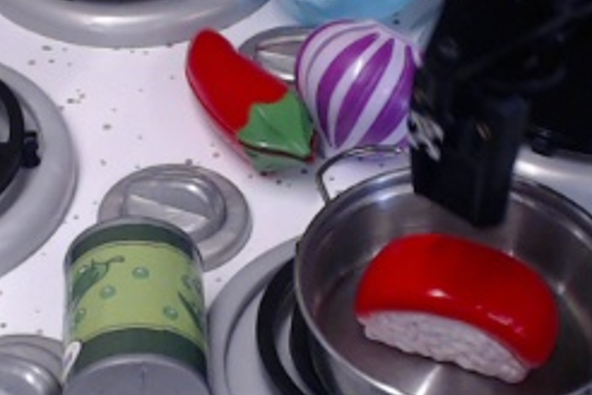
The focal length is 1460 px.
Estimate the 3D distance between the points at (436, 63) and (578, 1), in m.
0.047
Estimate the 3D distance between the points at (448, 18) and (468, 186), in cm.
5.3
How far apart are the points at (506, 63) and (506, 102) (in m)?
0.020
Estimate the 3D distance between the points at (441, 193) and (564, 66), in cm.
6.0
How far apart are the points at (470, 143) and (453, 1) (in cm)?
3.6
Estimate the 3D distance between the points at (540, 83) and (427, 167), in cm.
5.9
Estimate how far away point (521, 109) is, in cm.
37.2
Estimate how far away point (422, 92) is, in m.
0.378
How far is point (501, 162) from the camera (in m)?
0.381
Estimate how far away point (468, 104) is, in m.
0.368
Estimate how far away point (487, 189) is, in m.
0.386
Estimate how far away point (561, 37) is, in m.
0.394
